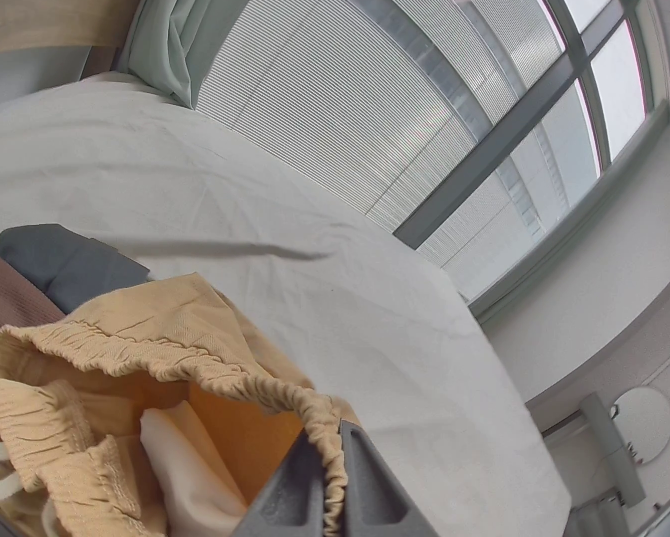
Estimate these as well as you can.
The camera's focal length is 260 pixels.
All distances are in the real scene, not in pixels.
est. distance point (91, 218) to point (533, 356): 2.37m
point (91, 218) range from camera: 0.23m
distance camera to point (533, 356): 1.61m
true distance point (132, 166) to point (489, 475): 0.90m
